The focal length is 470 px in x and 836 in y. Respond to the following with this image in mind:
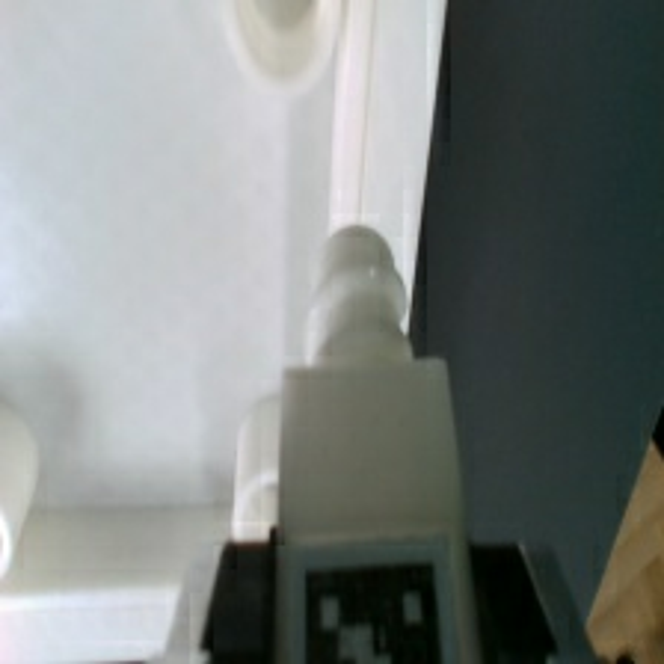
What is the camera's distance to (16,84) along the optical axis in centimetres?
14.9

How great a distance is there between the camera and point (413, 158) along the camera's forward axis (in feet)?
0.550

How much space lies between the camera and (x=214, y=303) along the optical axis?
184 mm

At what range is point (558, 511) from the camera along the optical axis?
0.824 ft

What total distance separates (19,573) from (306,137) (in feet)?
0.497

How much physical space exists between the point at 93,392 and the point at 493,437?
17.9 centimetres

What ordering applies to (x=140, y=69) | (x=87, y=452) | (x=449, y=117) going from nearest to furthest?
(x=140, y=69) → (x=449, y=117) → (x=87, y=452)

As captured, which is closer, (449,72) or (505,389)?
(449,72)

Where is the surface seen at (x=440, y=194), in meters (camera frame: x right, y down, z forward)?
(0.040, -0.029, 0.183)

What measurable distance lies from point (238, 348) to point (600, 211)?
0.153 m

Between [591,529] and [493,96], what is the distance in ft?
0.533

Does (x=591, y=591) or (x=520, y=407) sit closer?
(x=520, y=407)

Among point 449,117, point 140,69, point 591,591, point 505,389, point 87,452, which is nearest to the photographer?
point 140,69

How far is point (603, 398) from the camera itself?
0.229 metres

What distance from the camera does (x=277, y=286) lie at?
18.4cm

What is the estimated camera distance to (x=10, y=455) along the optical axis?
0.596ft

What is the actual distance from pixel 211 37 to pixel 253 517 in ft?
0.328

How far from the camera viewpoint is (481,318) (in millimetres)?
205

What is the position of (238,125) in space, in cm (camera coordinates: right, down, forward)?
(-3.4, -3.9, 16.3)

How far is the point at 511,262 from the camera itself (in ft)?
0.648

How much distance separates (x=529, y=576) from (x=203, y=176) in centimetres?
13.2

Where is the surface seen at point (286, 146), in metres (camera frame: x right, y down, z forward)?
(-0.018, -0.036, 0.167)

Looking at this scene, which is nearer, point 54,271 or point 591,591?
point 54,271
